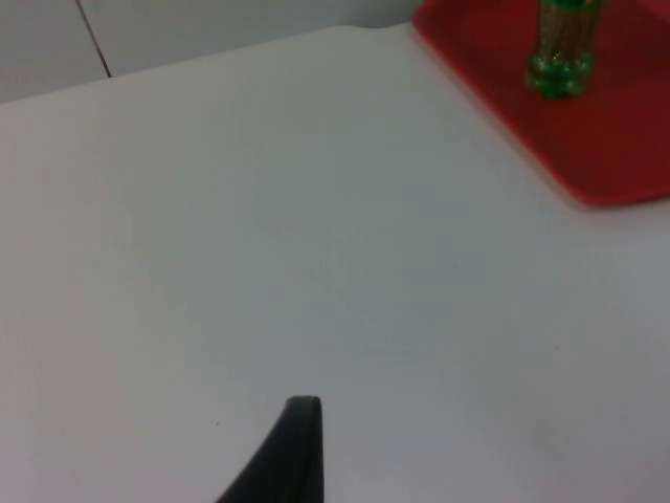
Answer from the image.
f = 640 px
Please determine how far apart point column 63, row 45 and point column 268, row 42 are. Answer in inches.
8.6
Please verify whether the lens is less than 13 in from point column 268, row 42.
No.
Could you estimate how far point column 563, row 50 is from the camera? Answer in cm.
58.9
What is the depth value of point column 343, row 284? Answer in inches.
19.9
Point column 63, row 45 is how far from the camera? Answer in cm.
67.9
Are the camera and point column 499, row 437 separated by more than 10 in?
Yes.
